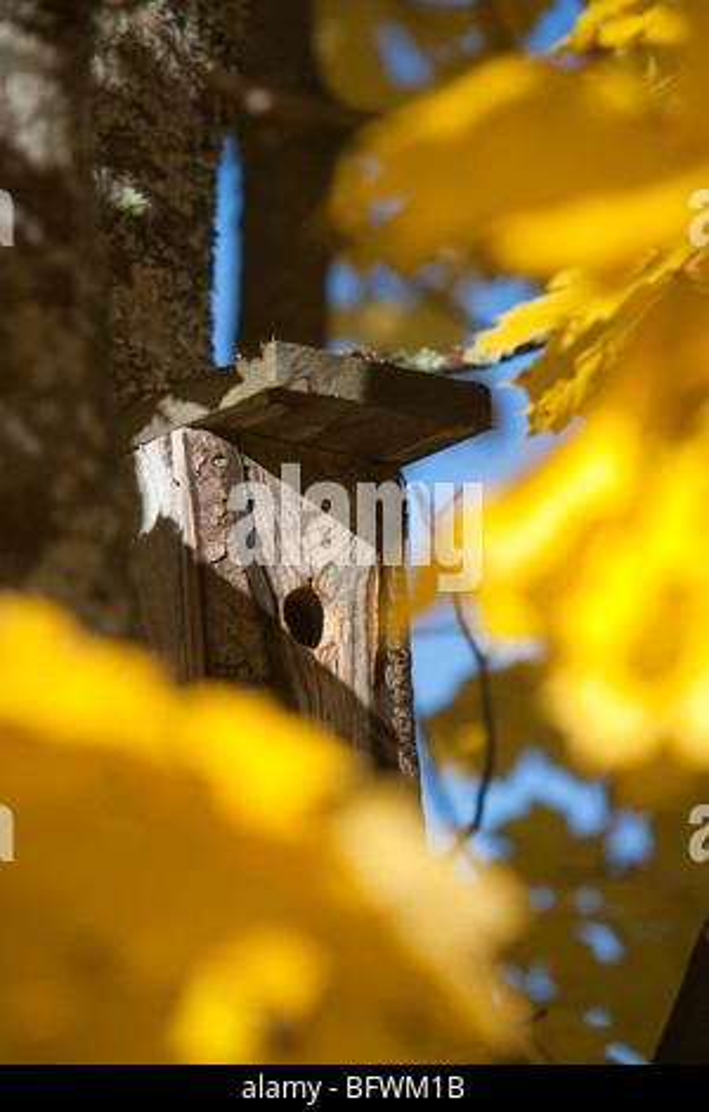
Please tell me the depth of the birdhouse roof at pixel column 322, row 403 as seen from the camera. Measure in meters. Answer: 1.26 m.
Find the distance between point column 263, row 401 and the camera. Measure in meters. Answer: 1.24 m.
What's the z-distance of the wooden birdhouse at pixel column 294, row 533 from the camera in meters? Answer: 1.30 m.
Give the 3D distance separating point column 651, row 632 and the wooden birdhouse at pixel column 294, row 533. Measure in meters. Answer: 0.23 m.
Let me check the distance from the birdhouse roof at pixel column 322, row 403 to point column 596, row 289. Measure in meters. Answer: 0.18 m.
